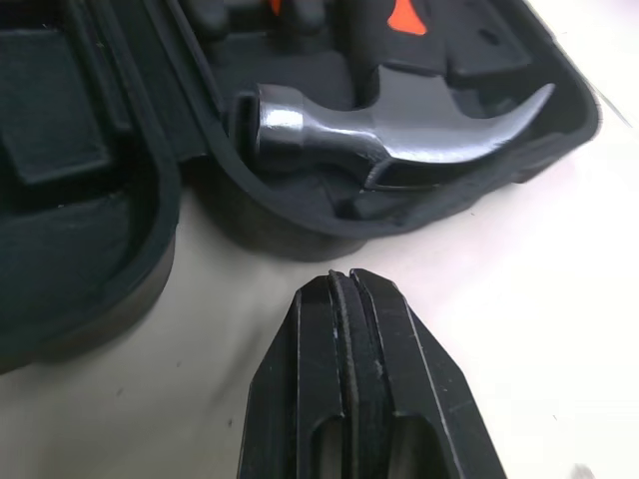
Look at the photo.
How far does pixel column 41, row 279 lie from the point of view of this shot?
[A] 80.4 cm [B] 8.8 cm [C] 38.5 cm [D] 18.5 cm
=> [B]
What's the distance from my viewpoint to the hammer near column 385, row 121?
[A] 11.9 cm [B] 25.6 cm [C] 5.5 cm
=> [A]
Is pixel column 542, row 379 more remote from the camera than pixel column 462, row 38?
[A] No [B] Yes
=> [A]
Which of these is closer to the viewer: pixel column 45, row 439 or pixel column 209, row 45?
[A] pixel column 209, row 45 [B] pixel column 45, row 439
=> [B]
From this vantage point, how far off is pixel column 157, row 436?
[A] 9.0 cm [B] 76.9 cm [C] 18.4 cm [D] 37.6 cm
=> [A]
